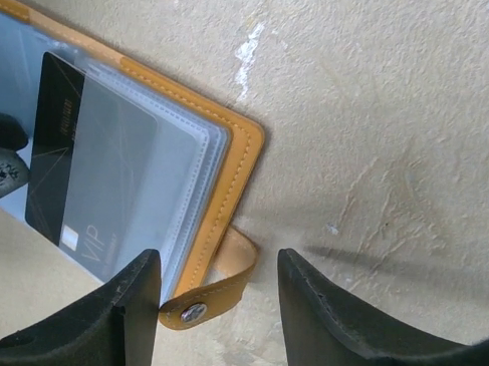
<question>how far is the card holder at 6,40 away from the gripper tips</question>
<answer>117mm.</answer>
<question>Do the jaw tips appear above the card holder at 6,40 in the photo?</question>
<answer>No.</answer>
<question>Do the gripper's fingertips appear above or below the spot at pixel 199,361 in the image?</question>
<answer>Above.</answer>
